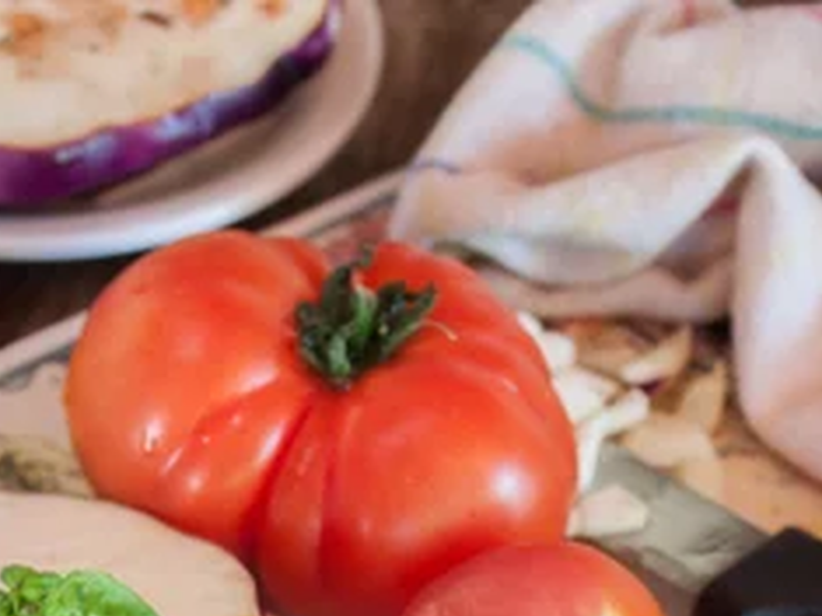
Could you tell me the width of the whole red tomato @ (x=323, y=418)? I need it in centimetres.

8.8

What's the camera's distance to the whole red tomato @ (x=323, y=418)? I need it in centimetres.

52.9

